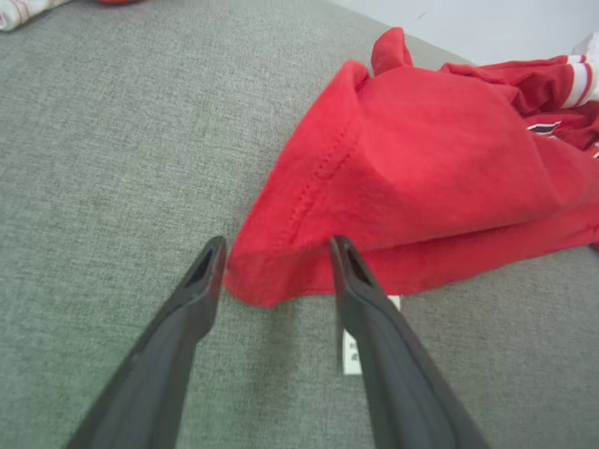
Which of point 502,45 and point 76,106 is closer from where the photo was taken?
point 76,106

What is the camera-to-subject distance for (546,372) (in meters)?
0.160

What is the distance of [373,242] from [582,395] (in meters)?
0.149

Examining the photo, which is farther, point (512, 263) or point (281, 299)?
point (512, 263)

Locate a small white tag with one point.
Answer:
(352, 348)

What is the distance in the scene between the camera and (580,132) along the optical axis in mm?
243

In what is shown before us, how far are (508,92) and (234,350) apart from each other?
0.242 m

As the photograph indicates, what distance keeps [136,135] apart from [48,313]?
7.7cm

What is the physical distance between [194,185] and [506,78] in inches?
9.30

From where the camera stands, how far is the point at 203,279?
87mm

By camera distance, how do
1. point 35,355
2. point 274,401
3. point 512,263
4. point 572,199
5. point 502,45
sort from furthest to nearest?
point 502,45, point 512,263, point 572,199, point 274,401, point 35,355

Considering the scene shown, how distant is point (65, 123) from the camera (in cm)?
11.6

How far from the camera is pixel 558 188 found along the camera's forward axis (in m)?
0.150

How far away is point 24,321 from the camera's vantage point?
0.298ft

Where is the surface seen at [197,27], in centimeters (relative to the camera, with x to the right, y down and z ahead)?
(-6.3, -12.2, 17.8)

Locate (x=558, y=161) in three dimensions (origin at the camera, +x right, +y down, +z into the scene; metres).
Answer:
(0.125, -0.031, 0.153)

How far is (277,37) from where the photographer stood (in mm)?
205

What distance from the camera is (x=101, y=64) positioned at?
13.6cm
